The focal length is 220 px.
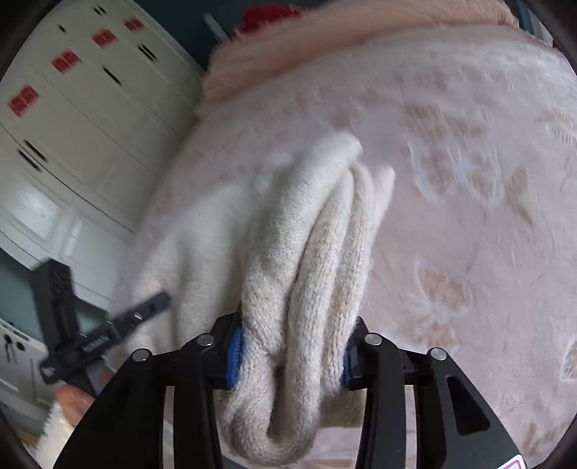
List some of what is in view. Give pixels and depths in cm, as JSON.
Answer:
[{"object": "knit", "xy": [307, 252], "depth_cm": 10.8}]

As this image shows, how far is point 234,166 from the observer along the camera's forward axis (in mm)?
396

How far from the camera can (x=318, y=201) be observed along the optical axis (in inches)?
4.79

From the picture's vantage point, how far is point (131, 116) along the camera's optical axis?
3.165 feet

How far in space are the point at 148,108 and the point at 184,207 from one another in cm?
128.7

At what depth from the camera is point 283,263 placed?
10.5cm

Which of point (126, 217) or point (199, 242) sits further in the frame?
point (126, 217)

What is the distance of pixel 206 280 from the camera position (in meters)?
0.174

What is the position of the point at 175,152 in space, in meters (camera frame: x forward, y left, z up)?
(1.300, 0.791, 0.622)

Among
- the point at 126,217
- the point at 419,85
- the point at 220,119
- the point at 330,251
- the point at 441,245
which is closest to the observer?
the point at 330,251

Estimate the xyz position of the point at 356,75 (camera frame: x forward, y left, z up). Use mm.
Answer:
(374, -146, 366)

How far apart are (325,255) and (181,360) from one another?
77 mm

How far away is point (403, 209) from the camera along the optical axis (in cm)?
19.0

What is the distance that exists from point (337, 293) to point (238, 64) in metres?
0.964

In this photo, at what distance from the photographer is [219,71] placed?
2.366 feet

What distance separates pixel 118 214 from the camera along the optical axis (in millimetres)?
936

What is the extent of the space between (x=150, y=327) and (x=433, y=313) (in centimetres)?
25.3

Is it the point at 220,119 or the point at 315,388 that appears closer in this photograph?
the point at 315,388
